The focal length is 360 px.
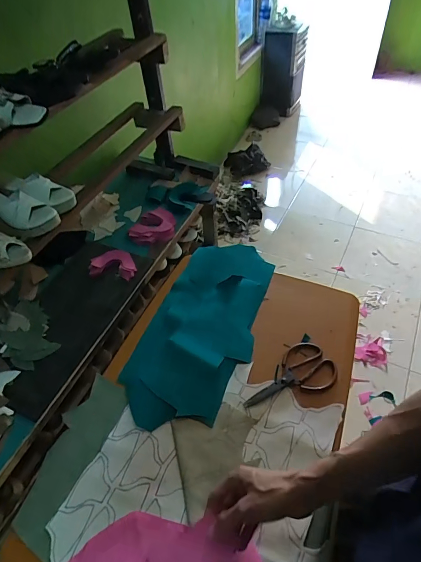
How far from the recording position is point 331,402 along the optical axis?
0.695 m

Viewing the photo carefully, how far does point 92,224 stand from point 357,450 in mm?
1113

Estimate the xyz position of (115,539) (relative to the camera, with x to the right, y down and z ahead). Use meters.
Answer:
(-0.149, 0.402, 0.568)

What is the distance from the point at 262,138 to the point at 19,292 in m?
2.042

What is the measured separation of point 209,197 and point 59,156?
2.326 feet

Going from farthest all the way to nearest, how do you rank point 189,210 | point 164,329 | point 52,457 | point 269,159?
1. point 269,159
2. point 189,210
3. point 164,329
4. point 52,457

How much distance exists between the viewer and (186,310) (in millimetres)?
852

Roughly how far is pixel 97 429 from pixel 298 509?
1.419 feet

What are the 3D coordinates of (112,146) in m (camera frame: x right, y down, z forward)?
(-0.402, -0.553, 1.502)

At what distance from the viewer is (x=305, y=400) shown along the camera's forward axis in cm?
70.1

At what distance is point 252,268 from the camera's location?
92.6 cm

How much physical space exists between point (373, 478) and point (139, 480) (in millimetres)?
405

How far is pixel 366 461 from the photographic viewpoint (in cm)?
40.8

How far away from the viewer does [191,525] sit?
0.578 m

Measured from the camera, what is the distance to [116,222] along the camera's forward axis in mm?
1313

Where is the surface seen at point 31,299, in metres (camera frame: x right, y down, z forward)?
(-0.531, 0.055, 1.078)

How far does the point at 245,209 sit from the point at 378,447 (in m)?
1.768

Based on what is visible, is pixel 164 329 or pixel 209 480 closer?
pixel 209 480

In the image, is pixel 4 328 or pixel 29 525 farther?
pixel 4 328

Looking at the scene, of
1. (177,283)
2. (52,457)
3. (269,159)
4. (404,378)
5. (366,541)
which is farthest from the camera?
(269,159)

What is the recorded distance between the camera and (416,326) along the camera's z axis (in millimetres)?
1620

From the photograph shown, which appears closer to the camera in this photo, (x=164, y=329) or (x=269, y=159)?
(x=164, y=329)

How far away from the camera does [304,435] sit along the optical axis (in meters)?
0.660
